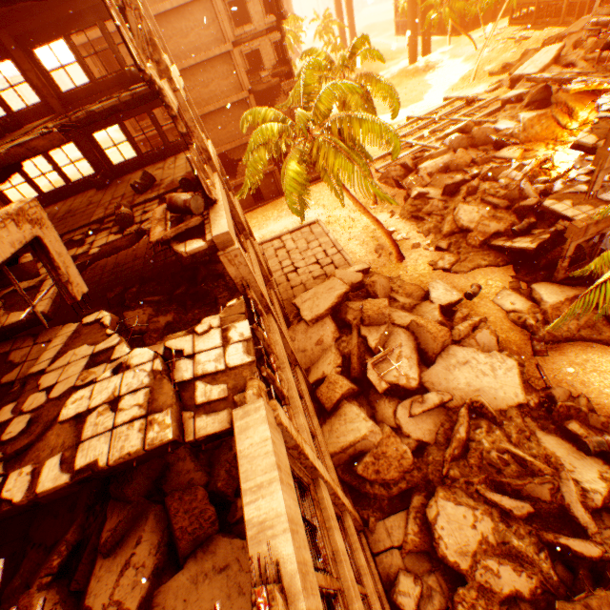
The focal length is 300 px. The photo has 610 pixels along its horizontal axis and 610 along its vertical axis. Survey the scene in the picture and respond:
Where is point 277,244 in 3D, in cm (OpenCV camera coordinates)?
(-217, -483, 2433)

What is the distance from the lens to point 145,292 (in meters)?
11.1

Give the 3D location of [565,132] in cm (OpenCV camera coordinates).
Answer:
(1938, -1279, 2267)

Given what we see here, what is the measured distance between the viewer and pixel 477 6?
45.5 metres

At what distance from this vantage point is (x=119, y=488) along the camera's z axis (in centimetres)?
540

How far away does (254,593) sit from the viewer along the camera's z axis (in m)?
2.50

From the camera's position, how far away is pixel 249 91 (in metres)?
25.2

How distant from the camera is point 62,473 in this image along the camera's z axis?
14.4 ft

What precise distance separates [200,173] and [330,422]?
31.4 ft

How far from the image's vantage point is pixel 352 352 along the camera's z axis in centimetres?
1381

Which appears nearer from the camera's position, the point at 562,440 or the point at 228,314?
the point at 228,314

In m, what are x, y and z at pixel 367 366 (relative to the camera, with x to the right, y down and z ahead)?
(2.58, 2.54, 12.62)

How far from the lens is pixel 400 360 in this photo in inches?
496

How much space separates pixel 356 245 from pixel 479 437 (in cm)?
1455

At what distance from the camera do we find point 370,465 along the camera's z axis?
1027 cm

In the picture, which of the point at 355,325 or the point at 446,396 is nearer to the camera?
the point at 446,396

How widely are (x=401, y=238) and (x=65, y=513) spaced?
65.5ft

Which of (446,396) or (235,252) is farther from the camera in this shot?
(446,396)

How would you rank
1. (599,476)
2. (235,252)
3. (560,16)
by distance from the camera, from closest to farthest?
(235,252) → (599,476) → (560,16)

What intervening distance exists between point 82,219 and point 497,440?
1732cm

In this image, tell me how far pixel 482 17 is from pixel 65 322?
85154 mm

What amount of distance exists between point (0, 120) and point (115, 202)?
4.83 m

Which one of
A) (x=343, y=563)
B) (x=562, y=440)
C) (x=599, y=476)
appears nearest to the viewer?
(x=343, y=563)
